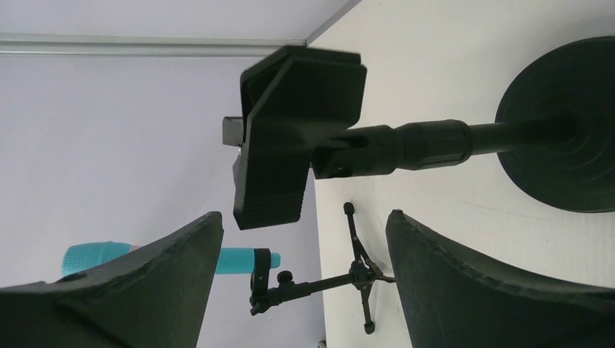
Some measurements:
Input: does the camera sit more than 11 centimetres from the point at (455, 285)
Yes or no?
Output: No
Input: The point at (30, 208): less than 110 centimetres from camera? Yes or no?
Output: Yes
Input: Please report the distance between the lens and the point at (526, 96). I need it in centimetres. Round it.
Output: 22 centimetres
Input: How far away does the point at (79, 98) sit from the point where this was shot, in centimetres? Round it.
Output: 57 centimetres
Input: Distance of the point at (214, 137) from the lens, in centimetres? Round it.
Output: 66 centimetres
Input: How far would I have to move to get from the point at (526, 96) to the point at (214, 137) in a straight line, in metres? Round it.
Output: 0.57 metres
